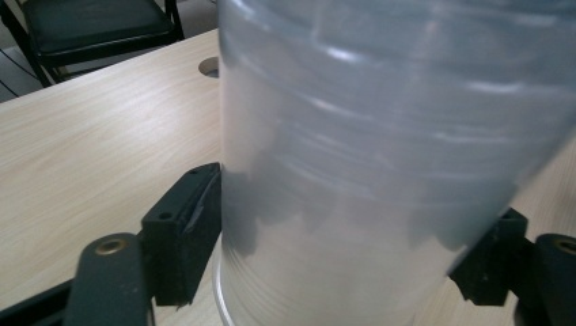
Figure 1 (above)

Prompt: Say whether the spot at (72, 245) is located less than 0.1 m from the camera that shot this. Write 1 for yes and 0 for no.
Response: 0

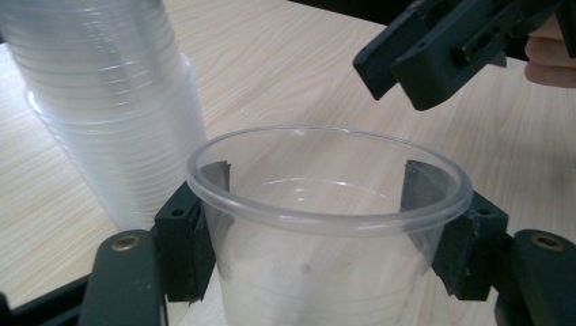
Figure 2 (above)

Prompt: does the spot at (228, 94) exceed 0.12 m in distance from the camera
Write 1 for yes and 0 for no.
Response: 1

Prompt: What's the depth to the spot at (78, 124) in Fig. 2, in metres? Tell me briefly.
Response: 0.122 m, roughly.

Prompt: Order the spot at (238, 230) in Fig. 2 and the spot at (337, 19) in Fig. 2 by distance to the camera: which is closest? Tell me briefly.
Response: the spot at (238, 230) in Fig. 2

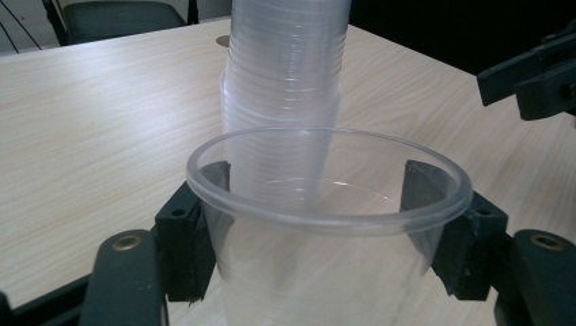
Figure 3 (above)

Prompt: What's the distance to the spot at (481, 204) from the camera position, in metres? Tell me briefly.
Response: Roughly 0.075 m from the viewpoint.

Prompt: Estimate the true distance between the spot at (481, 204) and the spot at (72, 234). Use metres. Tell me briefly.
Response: Approximately 0.220 m.

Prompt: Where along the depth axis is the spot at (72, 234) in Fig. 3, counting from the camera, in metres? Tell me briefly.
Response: Its depth is about 0.186 m.

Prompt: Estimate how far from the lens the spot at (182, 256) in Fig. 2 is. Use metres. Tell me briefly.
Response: 0.071 m from the camera.

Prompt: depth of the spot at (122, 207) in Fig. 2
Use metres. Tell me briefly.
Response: I'd say 0.161 m.

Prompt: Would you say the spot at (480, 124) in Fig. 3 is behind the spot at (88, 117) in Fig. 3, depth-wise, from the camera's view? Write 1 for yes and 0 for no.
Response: 1

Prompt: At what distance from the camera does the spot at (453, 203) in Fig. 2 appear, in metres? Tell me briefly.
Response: 0.067 m, roughly.

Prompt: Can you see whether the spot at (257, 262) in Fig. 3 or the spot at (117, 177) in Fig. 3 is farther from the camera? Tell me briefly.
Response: The spot at (117, 177) in Fig. 3 sits farther back.

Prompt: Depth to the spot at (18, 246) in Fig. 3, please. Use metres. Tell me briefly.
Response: Roughly 0.176 m from the viewpoint.

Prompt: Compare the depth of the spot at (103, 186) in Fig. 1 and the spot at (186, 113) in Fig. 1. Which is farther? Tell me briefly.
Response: The spot at (186, 113) in Fig. 1 lies farther out.

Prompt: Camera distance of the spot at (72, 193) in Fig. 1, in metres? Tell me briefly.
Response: 0.224 m from the camera.

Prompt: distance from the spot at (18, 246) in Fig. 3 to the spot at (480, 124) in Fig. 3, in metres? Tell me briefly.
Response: Approximately 0.439 m.

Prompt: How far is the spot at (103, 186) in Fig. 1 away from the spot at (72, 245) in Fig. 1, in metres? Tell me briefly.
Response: It comes to 0.049 m.

